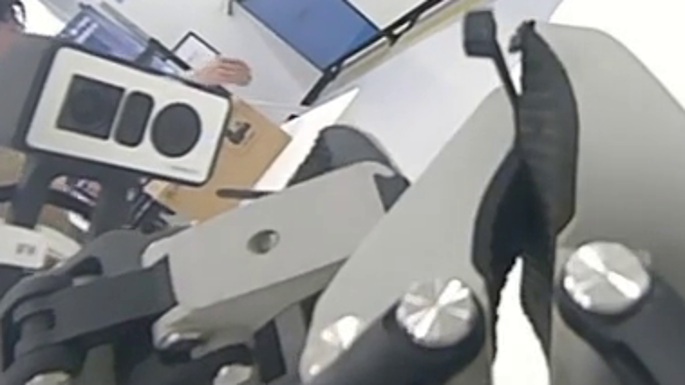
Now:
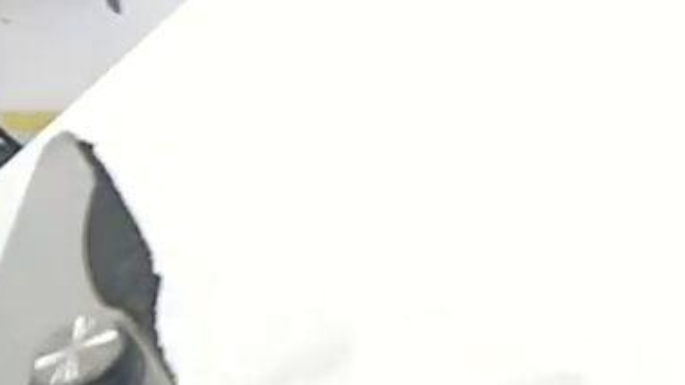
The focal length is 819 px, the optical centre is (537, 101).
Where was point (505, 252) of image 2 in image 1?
out of view
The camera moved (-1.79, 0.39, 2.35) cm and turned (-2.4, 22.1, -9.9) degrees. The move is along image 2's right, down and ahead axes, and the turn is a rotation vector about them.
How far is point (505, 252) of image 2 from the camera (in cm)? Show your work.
Same point in image 1: out of view, so can't triangulate
Depth by eye ≈ 32.0 cm
